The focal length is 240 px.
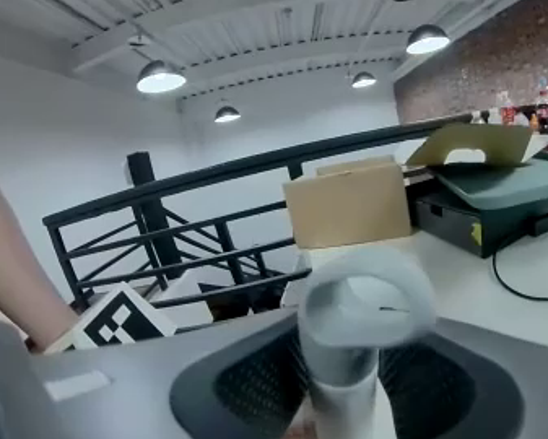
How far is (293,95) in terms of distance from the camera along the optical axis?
5787 mm

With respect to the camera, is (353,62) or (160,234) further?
(353,62)

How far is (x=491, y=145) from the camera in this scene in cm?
24.3

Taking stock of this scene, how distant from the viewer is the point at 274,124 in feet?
19.80

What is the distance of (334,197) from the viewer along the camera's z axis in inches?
16.57

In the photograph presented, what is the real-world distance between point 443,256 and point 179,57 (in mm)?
4852

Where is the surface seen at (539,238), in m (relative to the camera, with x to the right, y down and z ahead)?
(0.359, 0.041, 0.215)

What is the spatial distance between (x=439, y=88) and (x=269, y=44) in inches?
134.51

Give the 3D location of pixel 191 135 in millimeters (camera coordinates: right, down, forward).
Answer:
(-2206, -2079, 6280)

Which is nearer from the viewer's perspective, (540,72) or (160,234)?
(160,234)

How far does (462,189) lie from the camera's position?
0.24 m

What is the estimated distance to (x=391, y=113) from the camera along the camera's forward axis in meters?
5.69

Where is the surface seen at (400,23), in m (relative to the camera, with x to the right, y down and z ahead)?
(2.082, -3.581, 3.185)

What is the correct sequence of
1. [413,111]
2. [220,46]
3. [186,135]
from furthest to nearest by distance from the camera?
[186,135] → [413,111] → [220,46]

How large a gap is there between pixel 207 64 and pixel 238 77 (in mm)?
1323

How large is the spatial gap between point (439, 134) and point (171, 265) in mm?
1275

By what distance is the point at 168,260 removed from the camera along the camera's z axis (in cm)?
243.6

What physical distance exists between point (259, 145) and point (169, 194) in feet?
17.62

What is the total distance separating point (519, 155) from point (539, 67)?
3287 mm

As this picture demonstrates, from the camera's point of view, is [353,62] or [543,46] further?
[353,62]

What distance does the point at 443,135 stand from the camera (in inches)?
10.07

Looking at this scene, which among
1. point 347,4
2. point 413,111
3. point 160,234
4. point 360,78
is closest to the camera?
point 160,234

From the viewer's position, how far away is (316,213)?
0.45 meters
